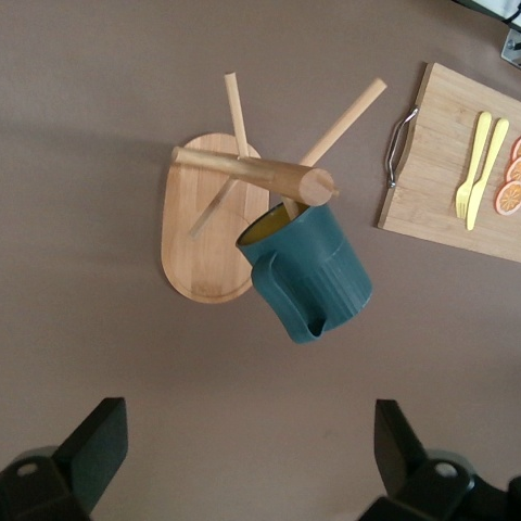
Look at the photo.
With a tolerance of 4.3 cm, is the gripper pointed at the handle at [275, 293]? Yes or no?

Yes

Left or right: where is the cup at [308, 274] relative to the jaws? Reply in plain English.

To grasp the cup at [308, 274], the jaws have to slide right.

How far do you have to raise or lower the gripper, in its own frame, to point straight at the cup at [308, 274] in cm? A rough figure will do. Reply in plain English.

The tool-frame vertical offset from the gripper line to the cup at [308, 274] comes out to 4 cm up.

How far does the TCP still need to travel forward to reach the level of the cup at [308, 274] in cm? A rough figure will do. Reply in plain English.

Looking down the gripper's axis, the fingertips are behind the cup at [308, 274] by 16 cm.

